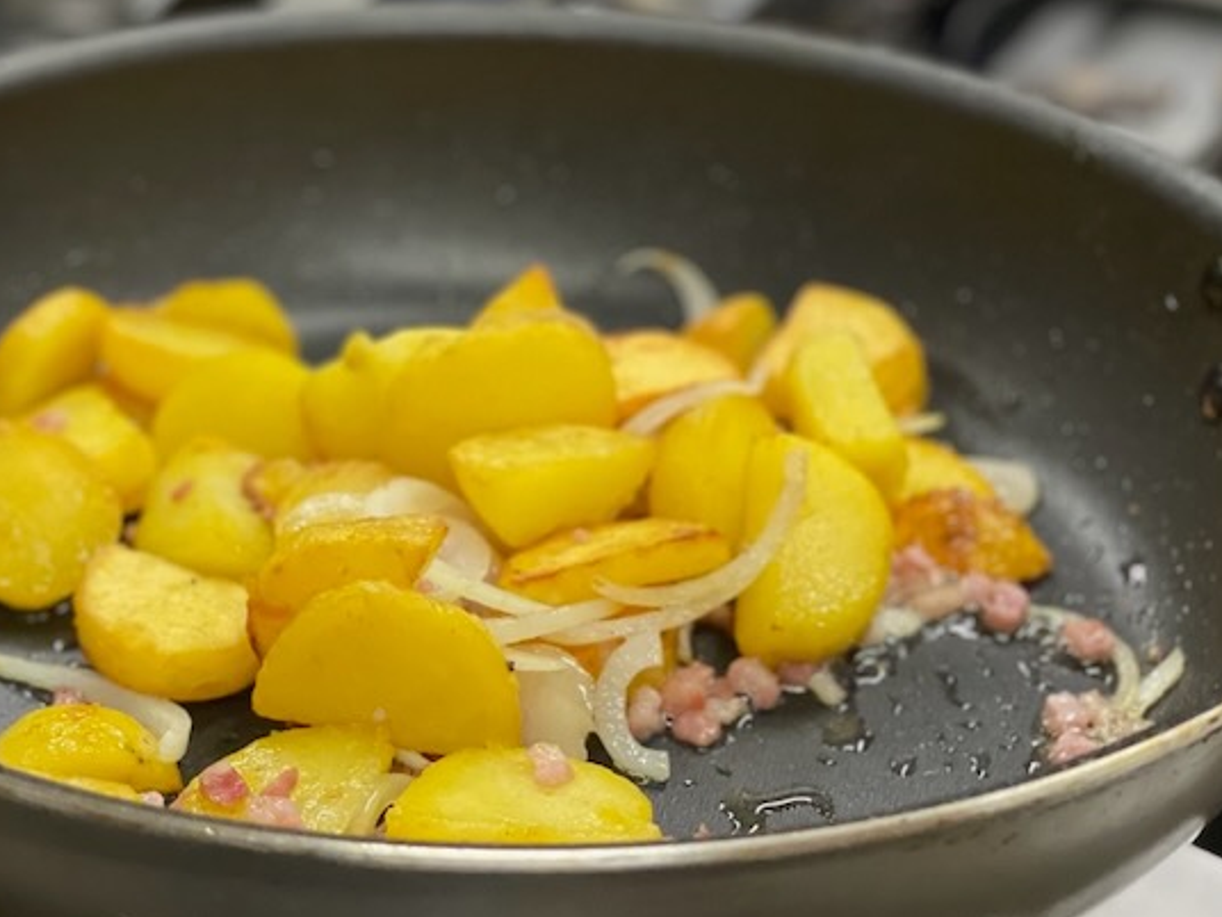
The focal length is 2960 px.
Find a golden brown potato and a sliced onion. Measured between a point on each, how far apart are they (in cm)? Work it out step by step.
Golden brown potato: pixel (518, 801), depth: about 45.8 cm
Sliced onion: pixel (99, 694), depth: about 51.9 cm
Difference in the image plane: about 7.3 cm
Depth difference = 51.9 - 45.8 = 6.1 cm
Total distance = sqrt(difference in the image plane^2 + depth difference^2) = sqrt(7.3^2 + 6.1^2) = 9.5 cm
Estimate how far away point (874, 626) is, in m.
0.545
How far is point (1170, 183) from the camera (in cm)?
57.1
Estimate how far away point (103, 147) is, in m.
0.631
